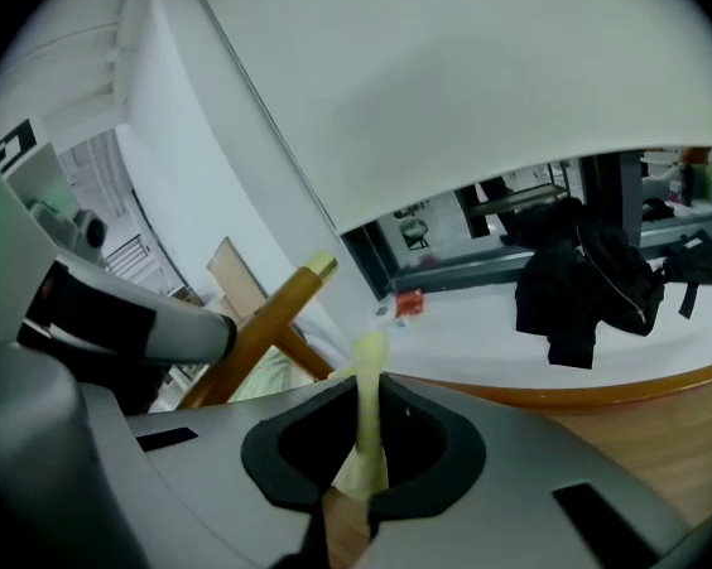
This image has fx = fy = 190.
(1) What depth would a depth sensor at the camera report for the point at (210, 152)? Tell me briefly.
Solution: 43.6 centimeters from the camera.
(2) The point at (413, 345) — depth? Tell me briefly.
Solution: The camera is 56.0 centimeters from the point at (413, 345).
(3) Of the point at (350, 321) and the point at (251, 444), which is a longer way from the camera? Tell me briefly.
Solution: The point at (350, 321), it's more distant.
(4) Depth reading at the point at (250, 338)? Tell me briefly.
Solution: Close to 12.2 centimeters.
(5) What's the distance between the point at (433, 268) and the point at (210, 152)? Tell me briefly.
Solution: They're about 91.2 centimeters apart.
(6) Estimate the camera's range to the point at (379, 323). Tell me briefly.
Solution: 73.5 centimeters.
